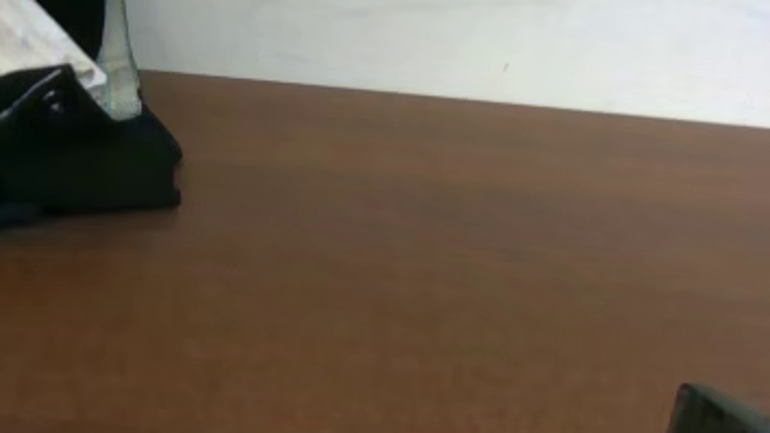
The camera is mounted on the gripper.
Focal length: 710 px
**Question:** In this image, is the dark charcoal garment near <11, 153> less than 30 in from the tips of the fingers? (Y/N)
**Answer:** Y

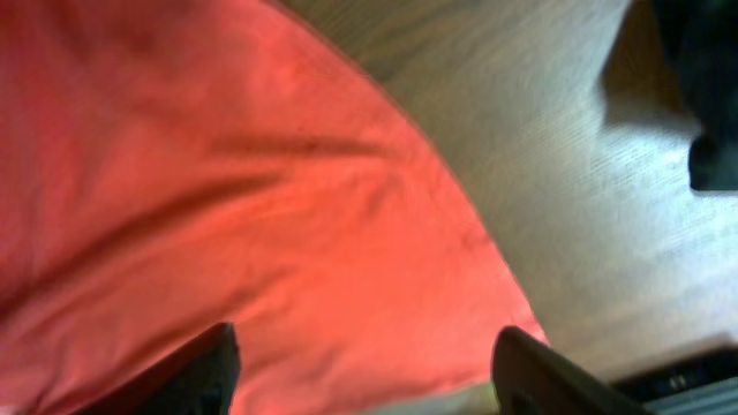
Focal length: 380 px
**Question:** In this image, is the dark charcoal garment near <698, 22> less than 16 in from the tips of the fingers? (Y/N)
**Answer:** Y

